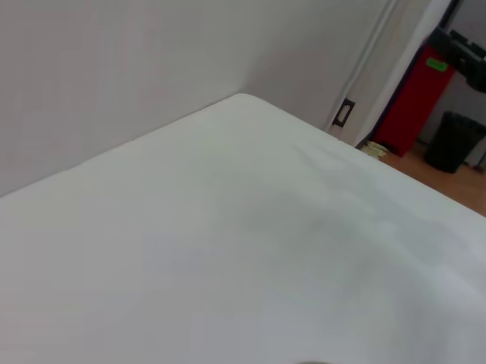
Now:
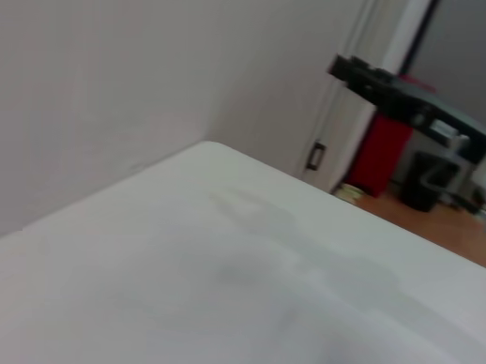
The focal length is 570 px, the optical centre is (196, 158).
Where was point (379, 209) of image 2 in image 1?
[403, 169]
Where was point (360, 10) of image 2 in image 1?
out of view
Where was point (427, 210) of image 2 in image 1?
[452, 171]
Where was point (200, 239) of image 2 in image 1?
[236, 191]
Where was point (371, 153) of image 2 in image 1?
[399, 112]
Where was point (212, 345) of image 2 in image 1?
[247, 291]
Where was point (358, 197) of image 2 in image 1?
[383, 155]
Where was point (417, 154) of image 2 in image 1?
[446, 114]
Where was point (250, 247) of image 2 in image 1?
[283, 200]
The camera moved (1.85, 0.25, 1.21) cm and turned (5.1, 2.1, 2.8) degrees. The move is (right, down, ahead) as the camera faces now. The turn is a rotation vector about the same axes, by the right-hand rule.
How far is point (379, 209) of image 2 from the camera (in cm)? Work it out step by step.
Match in image 1: (403, 169)
Lens distortion: small
Without the rotation = (403, 169) rotated by (-5.1, -2.1, -2.8) degrees = (382, 210)
Shift in x = 382 - 379 = 3 px, too small to triangulate
Estimated depth ≈ 259.3 cm
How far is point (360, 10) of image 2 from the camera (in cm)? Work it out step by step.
Match in image 1: out of view, so can't triangulate
Estimated depth ≈ 132.7 cm
